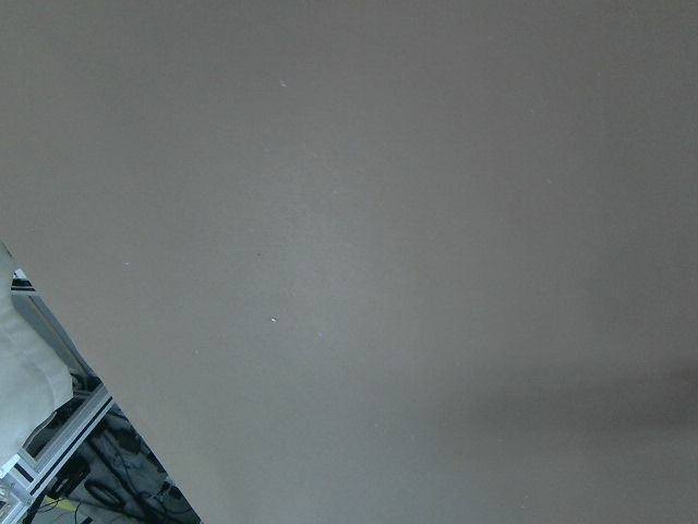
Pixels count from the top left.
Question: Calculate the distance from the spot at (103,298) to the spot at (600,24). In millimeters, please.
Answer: around 406 mm

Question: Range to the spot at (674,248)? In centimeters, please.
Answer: around 26 cm

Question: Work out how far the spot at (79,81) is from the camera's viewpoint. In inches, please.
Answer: around 13 in

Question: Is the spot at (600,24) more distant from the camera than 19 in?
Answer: no

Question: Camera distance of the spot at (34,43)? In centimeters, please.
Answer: around 31 cm

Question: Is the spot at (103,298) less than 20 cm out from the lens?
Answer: no

